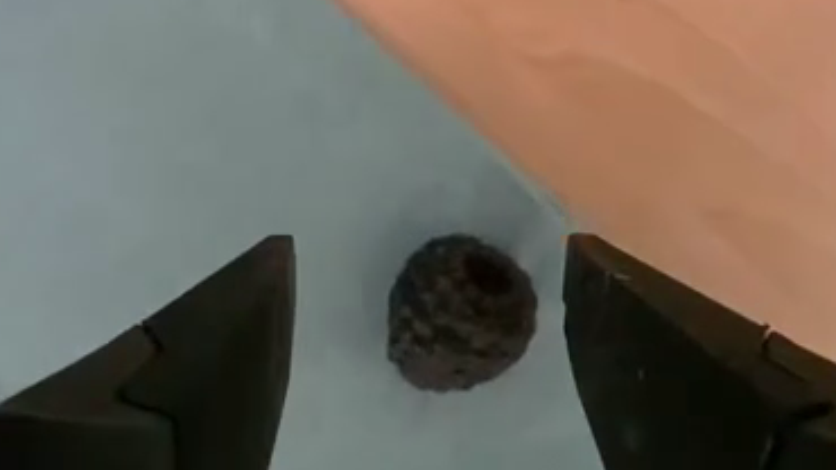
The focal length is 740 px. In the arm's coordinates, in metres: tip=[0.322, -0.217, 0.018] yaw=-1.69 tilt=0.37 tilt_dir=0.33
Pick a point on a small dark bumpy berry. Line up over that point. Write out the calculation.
Small dark bumpy berry: at (462, 310)
Where the gripper would land: (439, 264)
Error right in the image ≈ 0.004 m
Error up in the image ≈ -0.007 m
Image right, in the arm's axes = (cos(yaw), sin(yaw)) = (cos(-1.69), sin(-1.69)) = (-0.119, -0.993)
Image up, in the arm's axes = (-sin(yaw), cos(yaw)) = (0.993, -0.119)
Move = error right × image right + error up × image up = 0.004 × (-0.119, -0.993) + (-0.007) × (0.993, -0.119) = (-0.007, -0.003) m
Target = tip + move = (0.322, -0.217) + (-0.007, -0.003) = (0.315, -0.220) m
Length of the move = √((-0.007)² + (-0.003)²) = 0.008 m
Lined up before moving (within 0.02 m)? 0.008 < 0.02, so yes
